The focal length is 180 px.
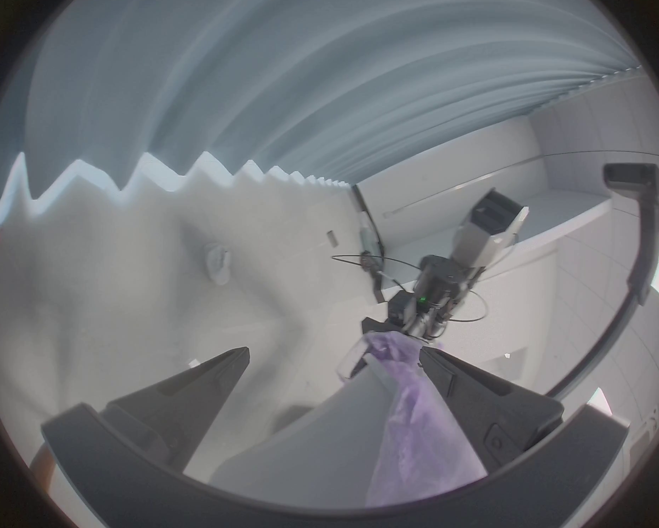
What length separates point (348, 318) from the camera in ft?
3.474

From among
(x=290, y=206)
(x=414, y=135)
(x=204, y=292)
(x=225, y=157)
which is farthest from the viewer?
(x=414, y=135)

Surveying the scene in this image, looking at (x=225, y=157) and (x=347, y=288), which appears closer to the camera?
(x=225, y=157)

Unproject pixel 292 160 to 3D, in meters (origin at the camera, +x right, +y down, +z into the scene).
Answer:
(-0.179, -0.501, 0.810)

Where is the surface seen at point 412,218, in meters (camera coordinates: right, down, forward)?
(1.113, -0.606, 2.302)

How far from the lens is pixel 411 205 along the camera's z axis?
2.219 meters

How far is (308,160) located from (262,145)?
1.572 feet

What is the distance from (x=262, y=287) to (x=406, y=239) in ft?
7.594

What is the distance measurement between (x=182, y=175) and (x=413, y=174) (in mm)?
2365

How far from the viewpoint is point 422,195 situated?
2.124m

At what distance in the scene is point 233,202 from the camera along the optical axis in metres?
0.572

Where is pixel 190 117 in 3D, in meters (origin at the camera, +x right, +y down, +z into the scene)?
(-0.298, -0.310, 0.264)

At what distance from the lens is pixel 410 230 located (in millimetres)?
2379

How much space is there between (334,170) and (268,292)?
1079 mm

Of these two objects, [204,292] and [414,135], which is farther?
[414,135]

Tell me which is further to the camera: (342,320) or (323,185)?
(323,185)

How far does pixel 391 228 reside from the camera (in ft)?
8.008

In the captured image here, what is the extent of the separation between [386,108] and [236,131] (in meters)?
0.602

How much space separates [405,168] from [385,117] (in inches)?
62.05

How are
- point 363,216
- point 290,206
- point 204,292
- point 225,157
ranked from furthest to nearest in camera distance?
1. point 363,216
2. point 290,206
3. point 225,157
4. point 204,292

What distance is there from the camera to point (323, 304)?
0.873 metres

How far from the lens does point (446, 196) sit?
2038mm

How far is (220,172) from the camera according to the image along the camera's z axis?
0.553 m
